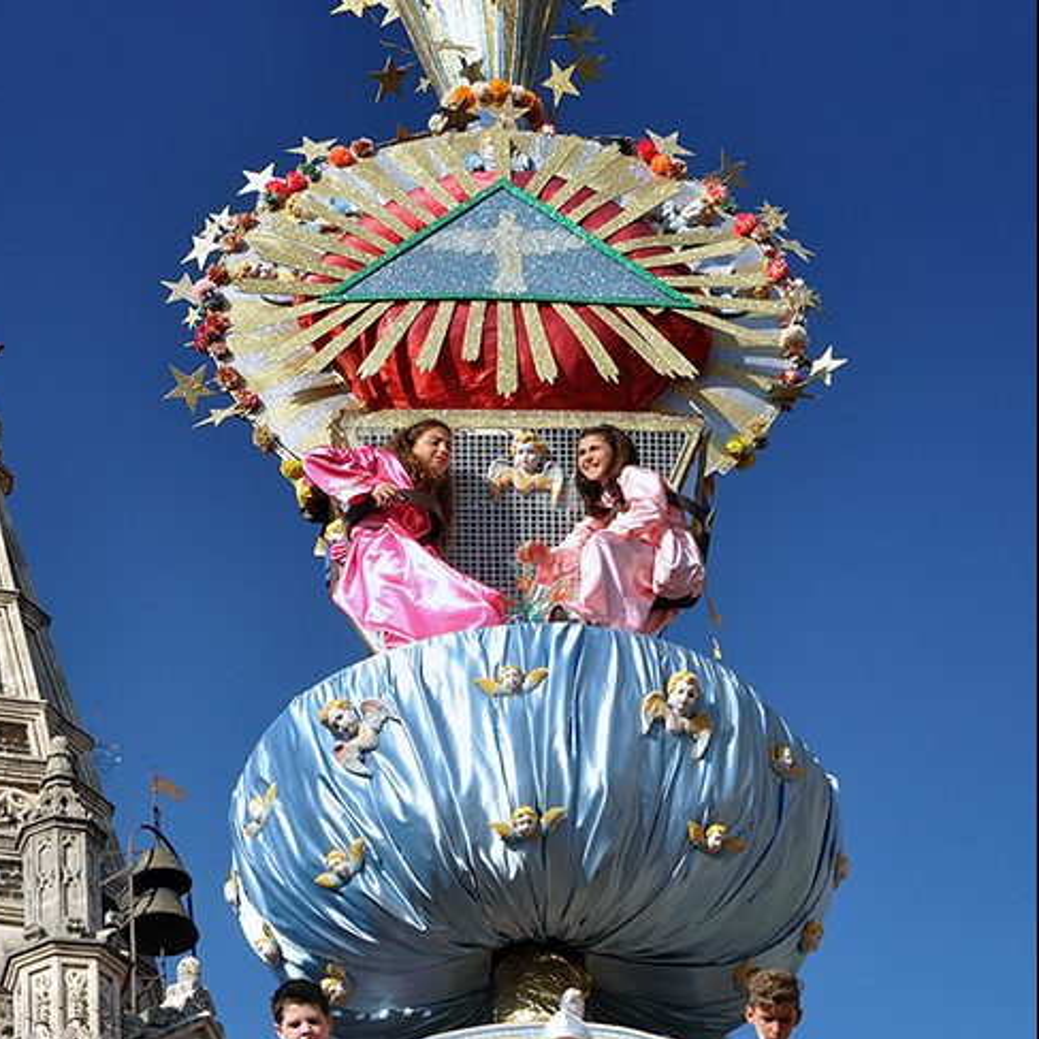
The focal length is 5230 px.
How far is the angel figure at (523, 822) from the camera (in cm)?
2017.2
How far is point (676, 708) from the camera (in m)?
20.406
